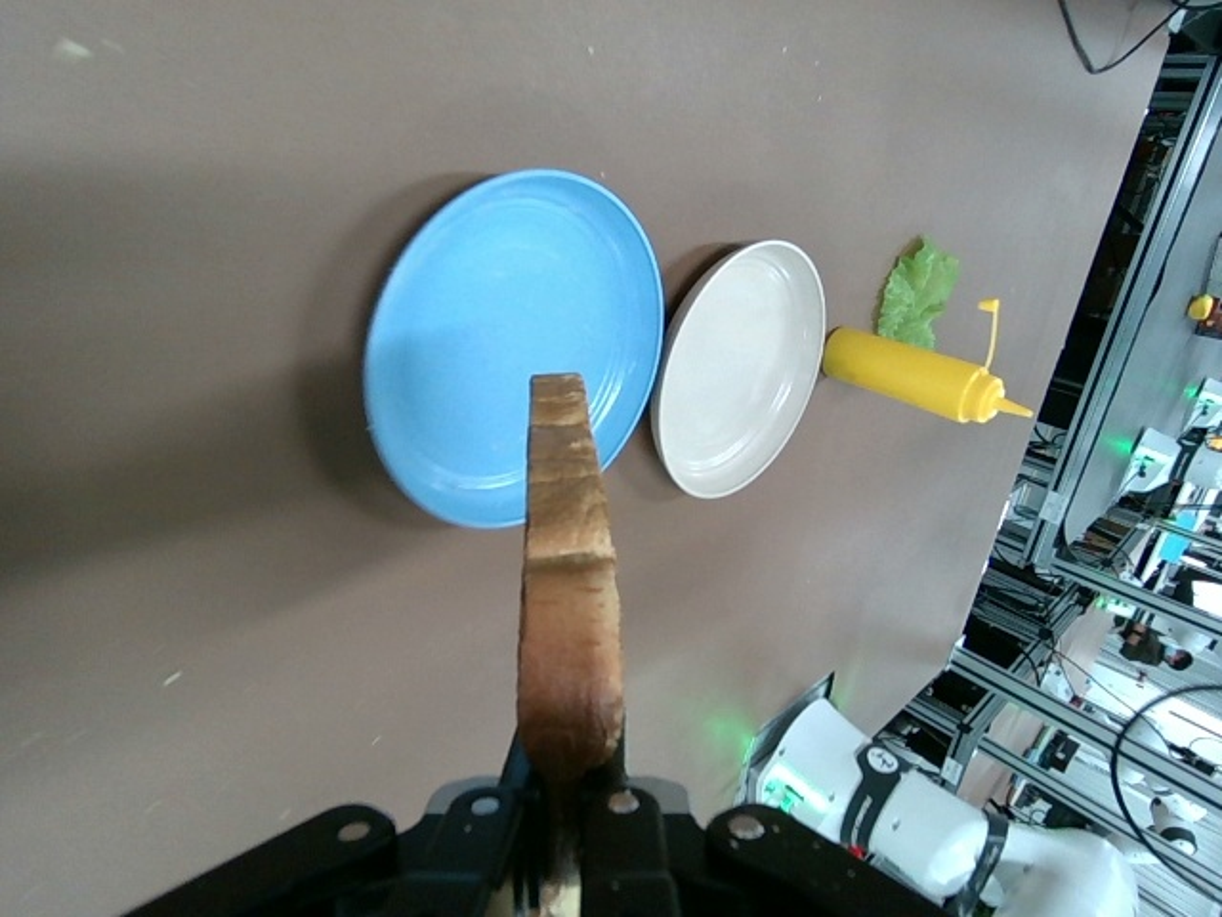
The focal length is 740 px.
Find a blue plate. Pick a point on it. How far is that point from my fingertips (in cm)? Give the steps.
Where the fingertips would meet: pixel (570, 746), depth ≈ 16.4 cm
Blue plate: pixel (527, 277), depth ≈ 41.3 cm
Ahead = object depth - fingertip depth = 41.3 - 16.4 = 24.9 cm
Right of the fingertips ≈ -3.9 cm
Down from the fingertips ≈ -16.8 cm
Straight-line distance = sqrt(ahead^2 + right^2 + down^2) = sqrt(24.9^2 + (-3.9)^2 + (-16.8)^2) = 30.3 cm
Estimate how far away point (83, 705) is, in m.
0.331
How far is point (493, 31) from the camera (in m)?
0.355
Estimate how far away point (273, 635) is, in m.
0.388
